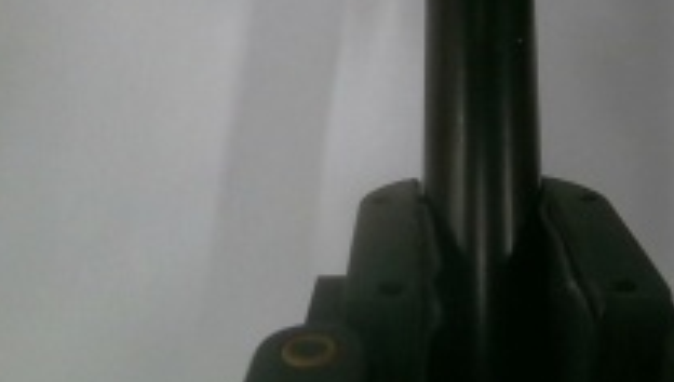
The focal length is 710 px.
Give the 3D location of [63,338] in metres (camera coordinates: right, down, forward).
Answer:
(-0.052, 0.028, 0.140)

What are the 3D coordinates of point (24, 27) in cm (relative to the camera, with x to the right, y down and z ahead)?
(-6.5, -3.4, 15.5)

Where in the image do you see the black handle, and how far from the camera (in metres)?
[477,292], 0.085 metres

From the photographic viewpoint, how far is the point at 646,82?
159mm

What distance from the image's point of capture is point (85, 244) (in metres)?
0.144

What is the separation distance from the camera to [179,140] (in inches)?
5.92

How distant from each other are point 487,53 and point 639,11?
9.7 centimetres

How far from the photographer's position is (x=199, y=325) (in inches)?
5.58

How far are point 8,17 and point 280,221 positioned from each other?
71mm

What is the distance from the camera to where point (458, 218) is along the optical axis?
88 millimetres

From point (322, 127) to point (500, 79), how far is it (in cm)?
7.0

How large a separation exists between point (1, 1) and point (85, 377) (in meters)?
0.080

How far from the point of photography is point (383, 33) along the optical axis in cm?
15.9

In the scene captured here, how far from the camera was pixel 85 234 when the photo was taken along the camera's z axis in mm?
145

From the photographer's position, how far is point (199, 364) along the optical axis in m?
0.140
